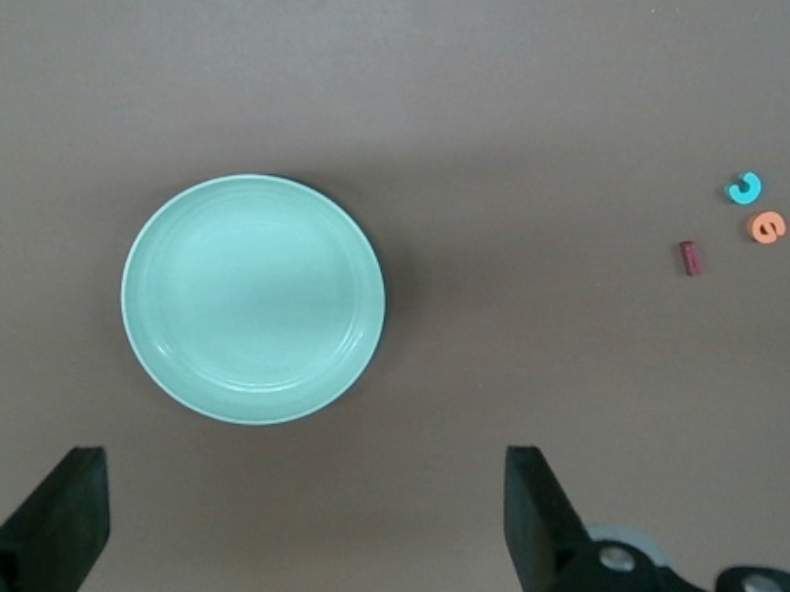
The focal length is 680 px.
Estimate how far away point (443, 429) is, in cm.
55.5
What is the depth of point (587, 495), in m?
0.570
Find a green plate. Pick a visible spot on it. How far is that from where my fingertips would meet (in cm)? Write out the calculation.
Where the fingertips would meet: at (308, 461), depth ≈ 16.4 cm
Green plate: at (250, 282), depth ≈ 52.2 cm
Ahead = object depth − fingertip depth = 52.2 − 16.4 = 35.8 cm
Right of the fingertips ≈ -6.7 cm
Down from the fingertips ≈ -0.4 cm
Total distance = √(ahead² + right² + down²) = √(35.8² + (-6.7)² + (-0.4)²) = 36.4 cm
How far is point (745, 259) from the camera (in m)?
0.535
